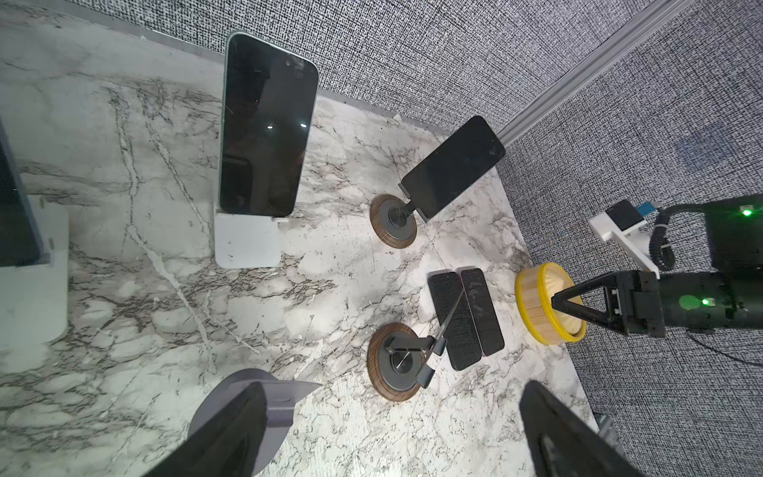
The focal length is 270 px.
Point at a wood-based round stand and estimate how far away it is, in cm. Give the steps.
Position in the image: (398, 237)
Opposite edges: (376, 196), (408, 246)
Apparent size = sqrt((408 - 376)^2 + (246 - 196)^2) = 59 px
Physical size: about 9.3 cm
Depth = focal length * physical size / apparent size = 270 * 9.3 / 59 = 42.6 cm
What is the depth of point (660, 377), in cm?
54.9
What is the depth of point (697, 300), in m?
0.278
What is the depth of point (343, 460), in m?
0.284
